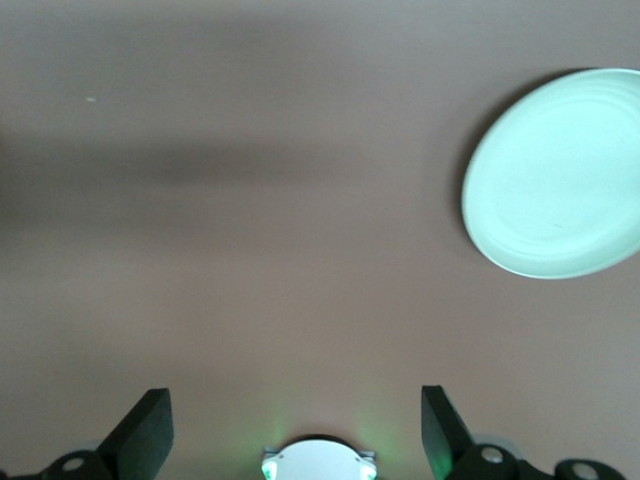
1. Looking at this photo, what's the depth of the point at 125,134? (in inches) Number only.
17.0
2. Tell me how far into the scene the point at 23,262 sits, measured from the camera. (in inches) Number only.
20.4
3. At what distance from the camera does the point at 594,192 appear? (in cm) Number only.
44.8
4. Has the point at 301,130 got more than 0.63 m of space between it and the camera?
no
